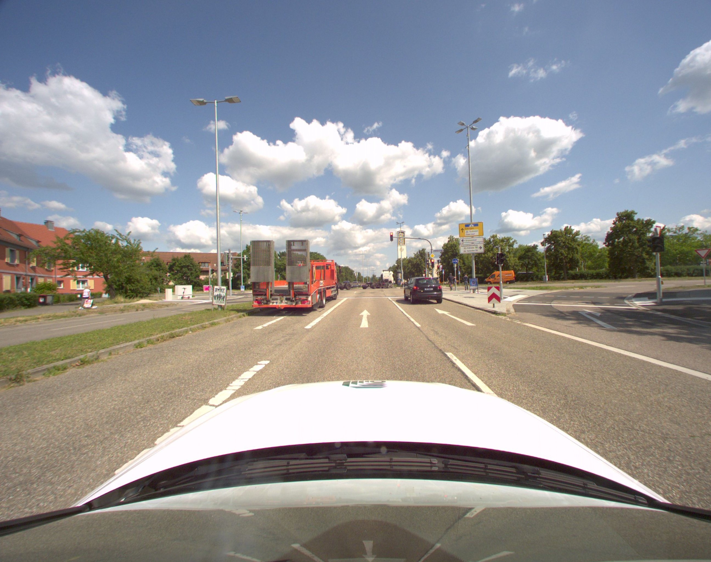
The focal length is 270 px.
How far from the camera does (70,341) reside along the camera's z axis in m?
6.30

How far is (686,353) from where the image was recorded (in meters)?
5.11

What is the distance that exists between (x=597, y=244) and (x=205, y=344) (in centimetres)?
8714

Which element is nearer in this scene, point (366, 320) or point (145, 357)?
point (145, 357)

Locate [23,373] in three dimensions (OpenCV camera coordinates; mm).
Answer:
(-5195, 1428, 4100)

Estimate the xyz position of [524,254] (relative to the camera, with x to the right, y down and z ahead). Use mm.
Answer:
(34389, -5166, 55821)

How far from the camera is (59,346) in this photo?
19.2 feet

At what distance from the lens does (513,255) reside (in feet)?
172

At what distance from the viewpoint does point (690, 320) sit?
8484 millimetres

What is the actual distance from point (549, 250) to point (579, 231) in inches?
217

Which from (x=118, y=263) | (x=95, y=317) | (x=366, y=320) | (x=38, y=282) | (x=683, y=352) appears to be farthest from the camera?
(x=38, y=282)

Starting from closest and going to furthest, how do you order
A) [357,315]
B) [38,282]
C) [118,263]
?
[357,315], [118,263], [38,282]

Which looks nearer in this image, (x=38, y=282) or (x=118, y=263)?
(x=118, y=263)

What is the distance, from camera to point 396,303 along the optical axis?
1622cm

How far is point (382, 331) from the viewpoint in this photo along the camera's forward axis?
767 centimetres

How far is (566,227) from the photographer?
1865 inches

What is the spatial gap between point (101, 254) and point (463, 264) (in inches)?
2660

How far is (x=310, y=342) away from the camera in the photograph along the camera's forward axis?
6451 mm

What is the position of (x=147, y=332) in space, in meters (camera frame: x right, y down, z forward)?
(-5.94, 1.46, 7.43)

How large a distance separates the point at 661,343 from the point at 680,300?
10.4 metres

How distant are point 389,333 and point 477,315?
5044 millimetres

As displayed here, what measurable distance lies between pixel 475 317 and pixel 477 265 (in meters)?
62.7

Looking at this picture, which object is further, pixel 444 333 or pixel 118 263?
pixel 118 263
